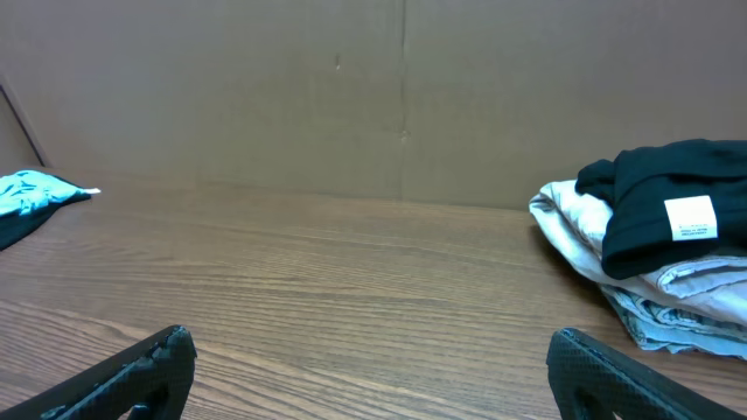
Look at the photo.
Operator check: the small white label seen at 691,214 left or right of TCP? Answer in a sentence.
Answer: For the small white label seen at 691,214, it's right.
How far does the hand have to reach forward to get level with the black fabric seen at 693,168, in inches? Tell me briefly.
Answer: Approx. 9.8 in.
The small white label seen at 691,214 — how far ahead of the fingertips along the approach axis, in inches? Answer in a sentence.
Answer: I'd say 7.0 in.
How far sideways must you move the gripper to be aligned with the black fabric seen at 693,168, in inches? Tell me briefly.
Answer: From here, 11.3 in to the right.
